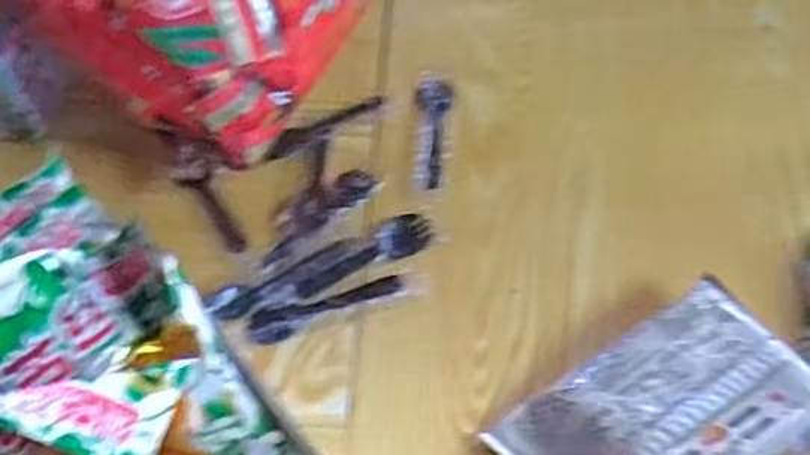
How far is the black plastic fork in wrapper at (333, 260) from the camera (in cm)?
61.0
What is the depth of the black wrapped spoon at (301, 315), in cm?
59.5
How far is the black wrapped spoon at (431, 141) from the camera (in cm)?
68.4
